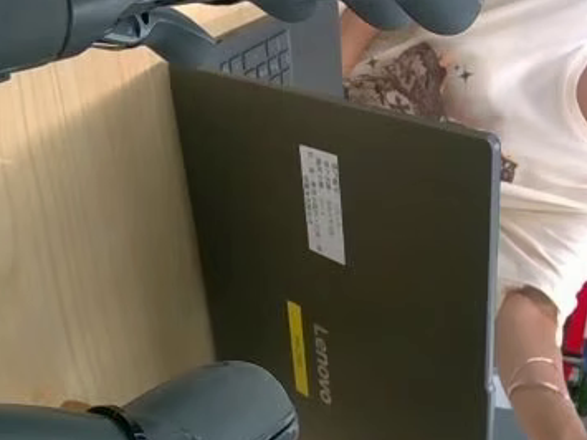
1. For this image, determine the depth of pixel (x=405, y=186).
About 335 mm.
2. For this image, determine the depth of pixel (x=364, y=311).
About 398 mm.
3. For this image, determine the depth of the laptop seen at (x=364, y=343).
About 409 mm.
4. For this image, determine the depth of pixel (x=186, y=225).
About 511 mm.
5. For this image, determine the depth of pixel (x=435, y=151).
About 312 mm.
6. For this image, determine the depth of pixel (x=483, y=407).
About 351 mm.
